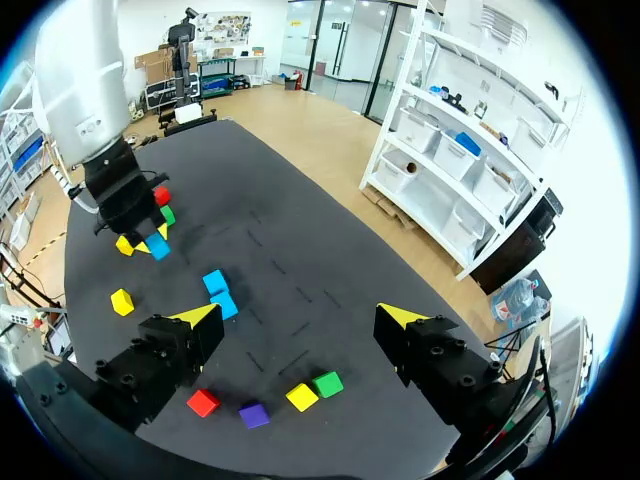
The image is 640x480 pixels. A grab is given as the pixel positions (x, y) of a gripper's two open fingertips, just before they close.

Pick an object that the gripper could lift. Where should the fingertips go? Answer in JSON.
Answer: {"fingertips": [[307, 392], [340, 375]]}

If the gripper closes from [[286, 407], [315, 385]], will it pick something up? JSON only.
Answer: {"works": false, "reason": "blocked"}

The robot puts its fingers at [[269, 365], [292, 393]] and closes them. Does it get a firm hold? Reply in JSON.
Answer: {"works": false, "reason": "finger_hits_object"}

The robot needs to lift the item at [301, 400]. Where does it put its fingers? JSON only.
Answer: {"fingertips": [[286, 383], [313, 411]]}

